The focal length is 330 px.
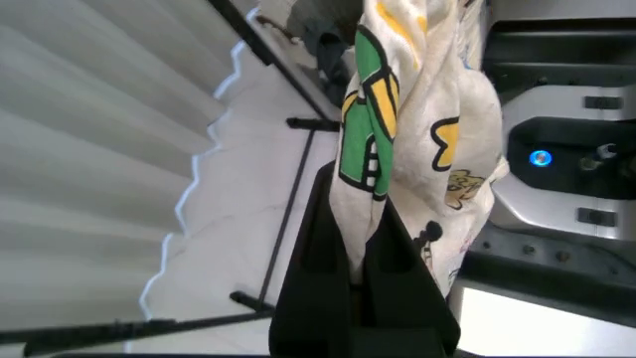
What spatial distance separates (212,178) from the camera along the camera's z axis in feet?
4.739

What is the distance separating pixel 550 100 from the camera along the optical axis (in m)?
0.303

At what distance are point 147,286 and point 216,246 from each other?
0.364 meters

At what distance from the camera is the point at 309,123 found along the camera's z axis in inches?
50.52

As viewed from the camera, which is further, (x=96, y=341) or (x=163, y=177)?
(x=163, y=177)

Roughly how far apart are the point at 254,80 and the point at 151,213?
0.753m

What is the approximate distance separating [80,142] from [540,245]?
48.93 inches

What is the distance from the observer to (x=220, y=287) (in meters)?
1.259

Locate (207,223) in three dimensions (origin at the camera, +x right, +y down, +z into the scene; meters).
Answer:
(-0.468, 0.178, 1.378)

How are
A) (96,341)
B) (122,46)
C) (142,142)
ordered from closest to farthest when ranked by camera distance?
(96,341)
(122,46)
(142,142)

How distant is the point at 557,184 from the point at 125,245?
1.391 meters

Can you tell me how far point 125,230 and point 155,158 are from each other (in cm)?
29.9

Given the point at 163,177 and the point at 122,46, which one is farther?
the point at 163,177

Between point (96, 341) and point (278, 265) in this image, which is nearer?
point (96, 341)

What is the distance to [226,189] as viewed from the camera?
4.573ft

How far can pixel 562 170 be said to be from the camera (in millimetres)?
298

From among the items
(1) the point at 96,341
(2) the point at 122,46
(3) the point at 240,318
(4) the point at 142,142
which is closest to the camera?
(1) the point at 96,341

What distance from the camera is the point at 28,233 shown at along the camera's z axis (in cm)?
97.1

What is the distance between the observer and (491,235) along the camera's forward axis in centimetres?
29.9

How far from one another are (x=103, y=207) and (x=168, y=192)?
284 mm

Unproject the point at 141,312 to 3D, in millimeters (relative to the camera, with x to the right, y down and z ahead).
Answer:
(-731, 547, 1334)

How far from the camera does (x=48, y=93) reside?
3.128 ft

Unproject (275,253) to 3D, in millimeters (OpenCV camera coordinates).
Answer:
(-152, 266, 1201)
